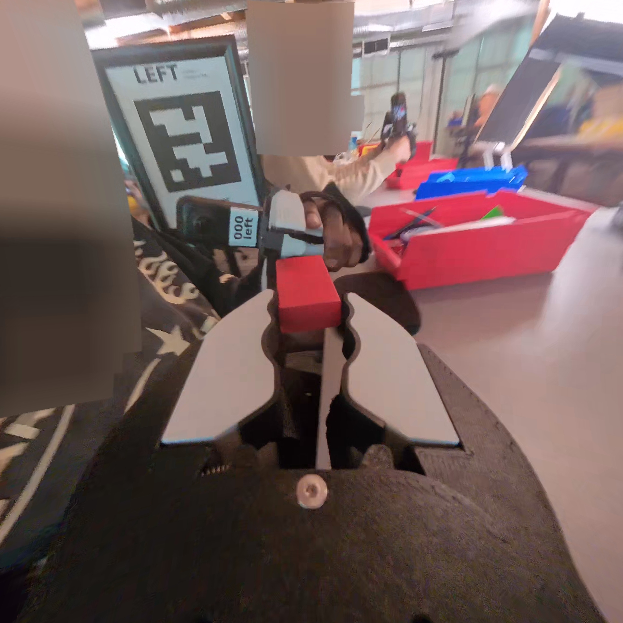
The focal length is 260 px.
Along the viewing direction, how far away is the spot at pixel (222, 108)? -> Roughly 48.9 centimeters.
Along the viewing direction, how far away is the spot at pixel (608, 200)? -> Roughly 202.1 centimeters.
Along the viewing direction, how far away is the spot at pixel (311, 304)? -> Roughly 12.0 centimeters.
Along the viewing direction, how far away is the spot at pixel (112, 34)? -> Roughly 340.2 centimeters.
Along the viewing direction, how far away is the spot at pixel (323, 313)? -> Roughly 12.3 centimeters.
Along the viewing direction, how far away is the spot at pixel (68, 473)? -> Roughly 17.7 centimeters.
